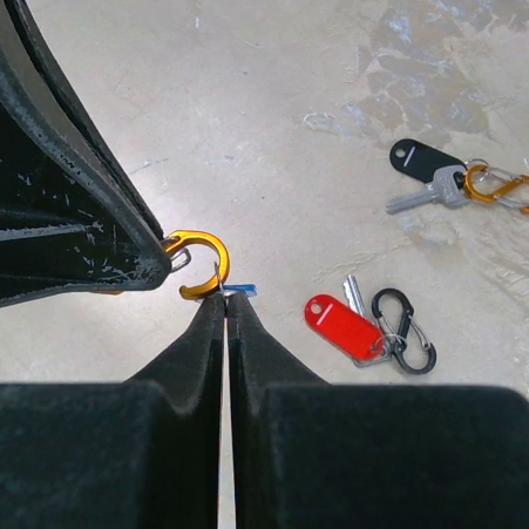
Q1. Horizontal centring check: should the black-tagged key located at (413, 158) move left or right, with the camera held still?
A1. Left

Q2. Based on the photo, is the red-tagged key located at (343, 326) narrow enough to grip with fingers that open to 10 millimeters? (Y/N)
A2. N

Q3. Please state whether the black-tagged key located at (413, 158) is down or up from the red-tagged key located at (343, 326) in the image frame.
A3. Up

